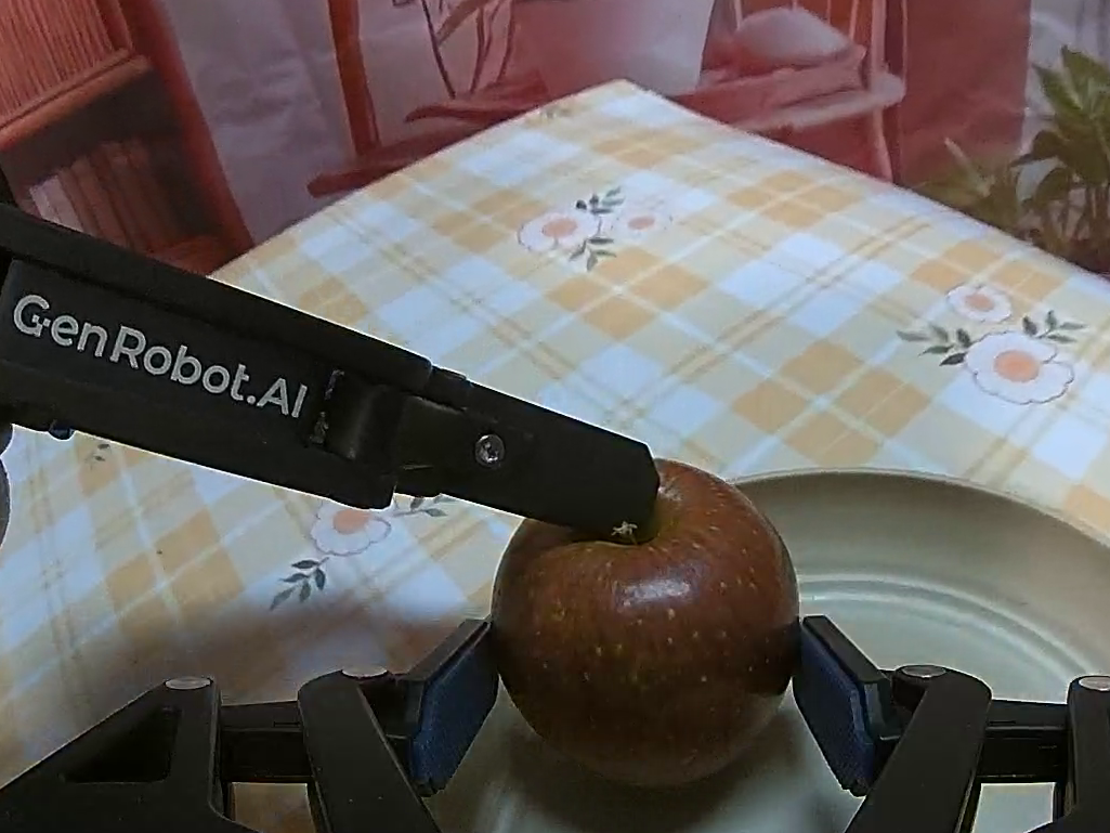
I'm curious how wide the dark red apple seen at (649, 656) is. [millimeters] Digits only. 54
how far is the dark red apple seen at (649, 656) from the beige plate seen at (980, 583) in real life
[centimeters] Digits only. 10.4
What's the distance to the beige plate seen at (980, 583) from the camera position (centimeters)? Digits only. 18.6
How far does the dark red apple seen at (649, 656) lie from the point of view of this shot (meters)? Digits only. 0.123
